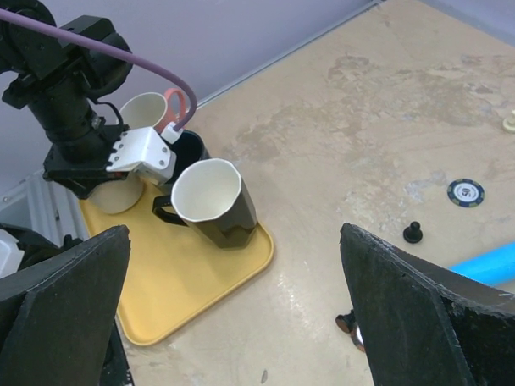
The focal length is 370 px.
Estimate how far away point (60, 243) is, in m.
0.575
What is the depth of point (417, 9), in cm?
65.4
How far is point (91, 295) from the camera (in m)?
0.113
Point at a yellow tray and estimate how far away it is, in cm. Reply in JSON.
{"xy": [182, 273], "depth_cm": 49.2}
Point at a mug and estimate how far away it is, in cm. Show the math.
Location: (209, 199)
Edge pixels: (197, 231), (230, 161)
Span in the image = √((230 − 197)² + (231 − 161)²) = 77 px
Physical span ≈ 8.7 cm
Distance = focal length × physical span ÷ span in the image = 370 × 8.7 ÷ 77 = 41.8 cm
